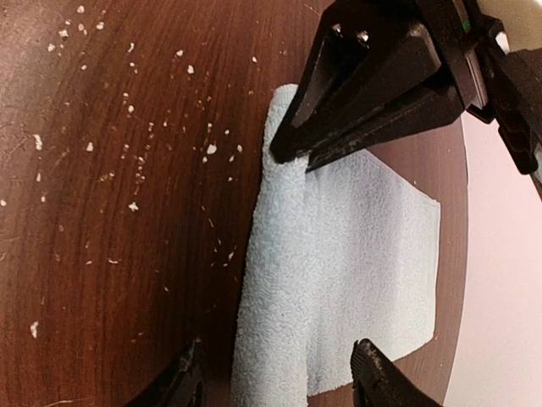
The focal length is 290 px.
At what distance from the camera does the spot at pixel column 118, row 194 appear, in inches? 3.9
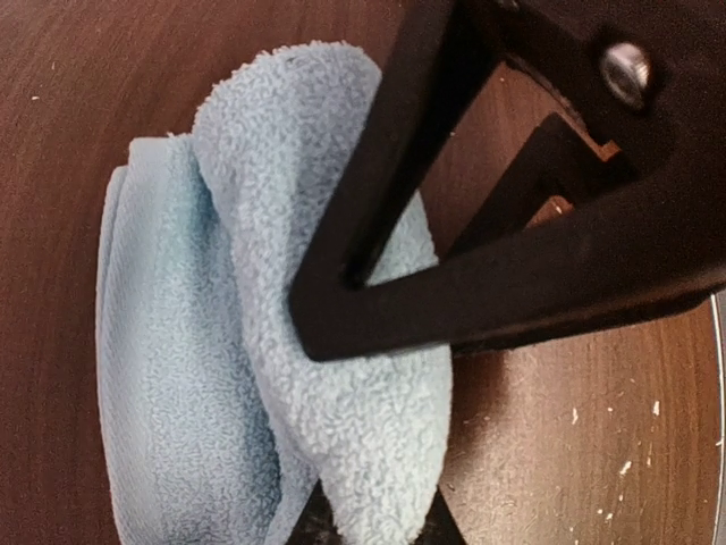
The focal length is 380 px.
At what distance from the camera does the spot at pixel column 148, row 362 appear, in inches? 4.0
